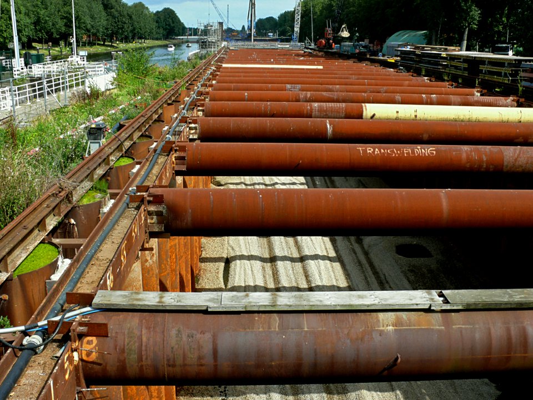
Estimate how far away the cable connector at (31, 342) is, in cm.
274.6
